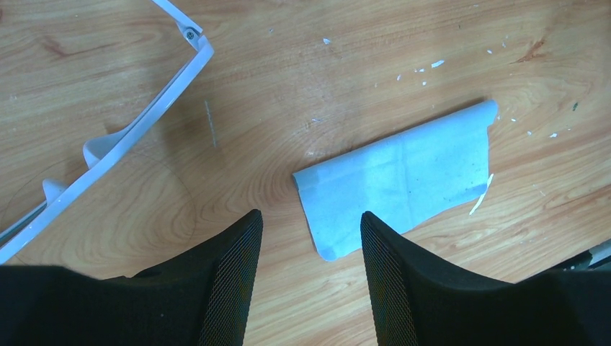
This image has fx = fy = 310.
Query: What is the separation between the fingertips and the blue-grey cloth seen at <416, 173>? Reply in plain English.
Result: Straight-line range from the fingertips to the blue-grey cloth seen at <416, 173>: 8.9 cm.
